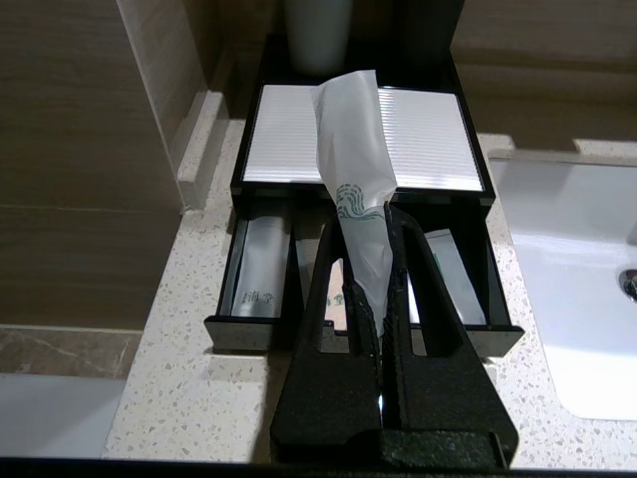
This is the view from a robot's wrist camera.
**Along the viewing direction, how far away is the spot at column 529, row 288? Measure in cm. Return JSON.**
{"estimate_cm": 54.3}

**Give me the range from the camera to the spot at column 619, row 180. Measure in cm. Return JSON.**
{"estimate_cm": 51.9}

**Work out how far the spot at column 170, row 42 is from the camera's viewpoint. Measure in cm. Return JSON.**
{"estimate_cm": 36.2}

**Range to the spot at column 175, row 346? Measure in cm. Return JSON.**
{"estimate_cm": 33.3}

